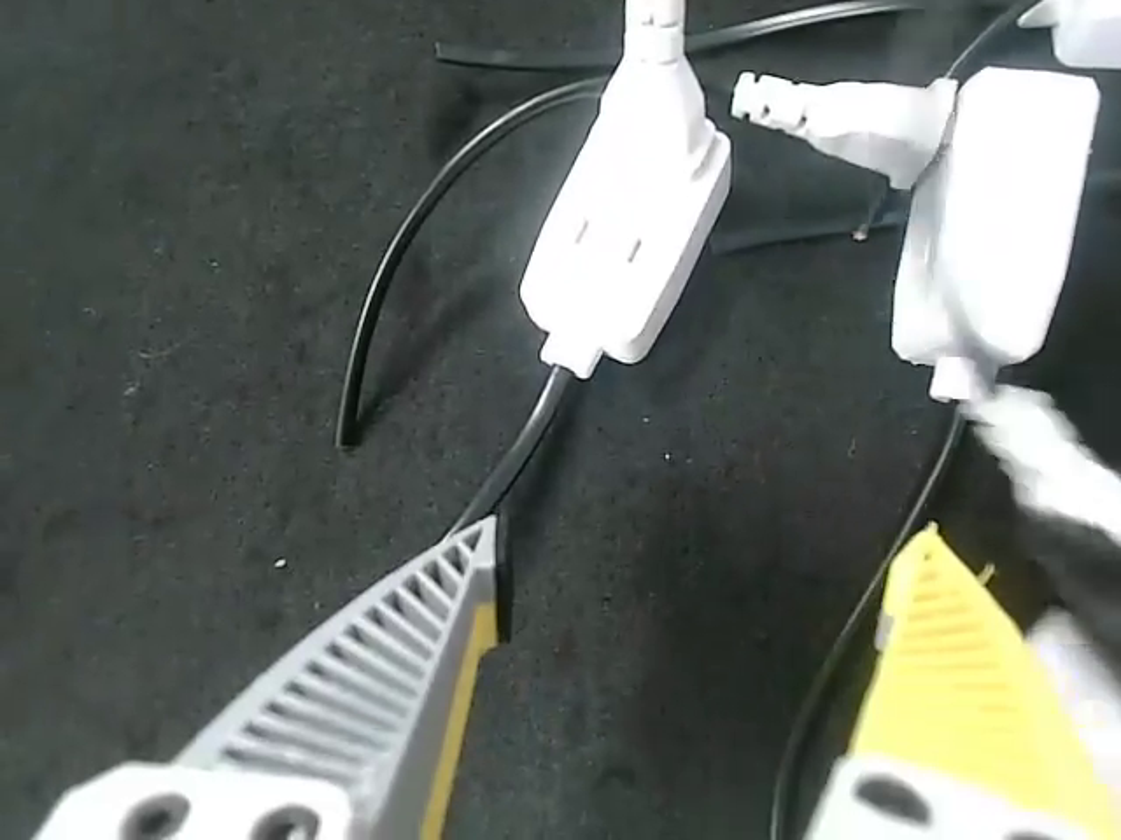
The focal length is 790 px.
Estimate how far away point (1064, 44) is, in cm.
16.5
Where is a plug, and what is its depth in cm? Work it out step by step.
Pixel: (640, 200)
Edges: (573, 370), (690, 66)
Size in the image = sqrt((690 - 573)^2 + (370 - 66)^2) = 326 px
Actual size ≈ 6.3 cm
Depth = focal length * actual size / size in the image = 790 * 6.3 / 326 = 15.3 cm
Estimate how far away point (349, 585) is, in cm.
17.8
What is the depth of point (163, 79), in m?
0.23
